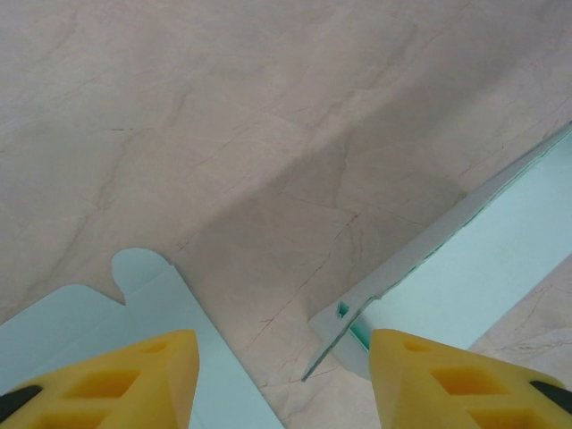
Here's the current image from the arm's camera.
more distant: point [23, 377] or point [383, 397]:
point [23, 377]
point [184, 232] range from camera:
10.0 in
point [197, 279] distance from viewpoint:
9.5 in
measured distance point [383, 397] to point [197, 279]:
7.1 in
